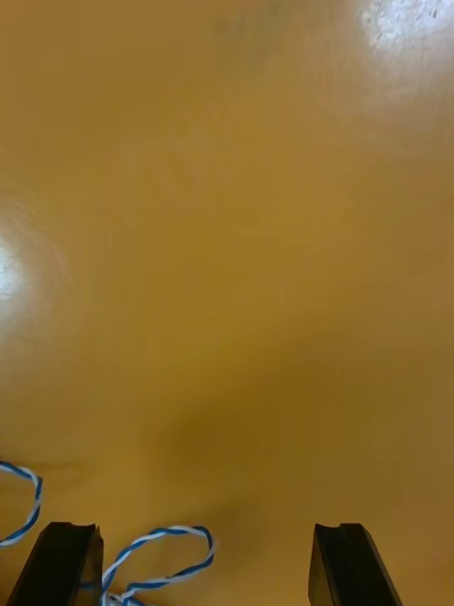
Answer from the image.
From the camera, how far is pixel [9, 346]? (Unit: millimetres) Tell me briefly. Relative to the camera, pixel [9, 346] sits at a depth of 126 millimetres.
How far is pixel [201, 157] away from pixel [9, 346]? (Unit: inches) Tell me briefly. The distance from pixel [201, 157] to pixel [9, 346] is 2.8 inches.
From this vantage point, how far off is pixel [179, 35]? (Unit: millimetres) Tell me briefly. Looking through the camera, pixel [179, 35] is about 115 millimetres away.
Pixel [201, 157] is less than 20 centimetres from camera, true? Yes.
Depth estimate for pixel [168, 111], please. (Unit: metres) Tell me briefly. From the viewpoint of this photo, pixel [168, 111] is 0.118 metres away.
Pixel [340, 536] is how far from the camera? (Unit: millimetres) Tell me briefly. From where the picture was taken, pixel [340, 536] is about 102 millimetres away.
